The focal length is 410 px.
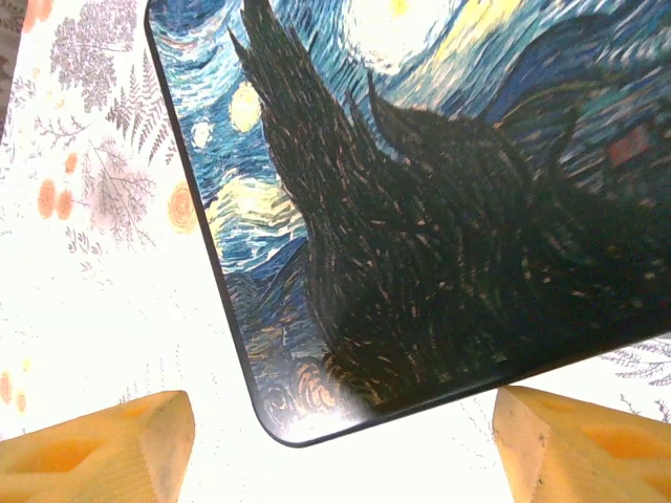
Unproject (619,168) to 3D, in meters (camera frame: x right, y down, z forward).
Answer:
(0.051, -0.015, 0.073)

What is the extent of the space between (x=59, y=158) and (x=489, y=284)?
433 millimetres

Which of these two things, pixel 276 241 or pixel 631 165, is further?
pixel 276 241

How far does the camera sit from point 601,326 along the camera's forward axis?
0.242 ft

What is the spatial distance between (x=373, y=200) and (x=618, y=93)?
0.053 metres

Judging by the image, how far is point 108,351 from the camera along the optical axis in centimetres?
31.9

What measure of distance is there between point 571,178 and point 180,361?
259 mm

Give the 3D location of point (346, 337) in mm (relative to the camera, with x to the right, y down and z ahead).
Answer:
(2, 22, 102)

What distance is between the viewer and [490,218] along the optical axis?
85mm

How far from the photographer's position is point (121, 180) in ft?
1.058

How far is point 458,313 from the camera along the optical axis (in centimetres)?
8.7

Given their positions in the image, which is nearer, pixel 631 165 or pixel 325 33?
pixel 631 165

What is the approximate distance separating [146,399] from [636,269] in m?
0.098

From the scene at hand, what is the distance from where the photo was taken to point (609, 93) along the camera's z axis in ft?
0.245

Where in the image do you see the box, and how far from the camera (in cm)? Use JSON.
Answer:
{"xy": [440, 210], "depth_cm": 9.1}

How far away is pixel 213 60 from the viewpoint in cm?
13.7

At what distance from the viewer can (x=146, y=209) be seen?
30.2 cm

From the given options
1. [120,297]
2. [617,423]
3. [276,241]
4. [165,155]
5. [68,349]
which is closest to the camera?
[617,423]
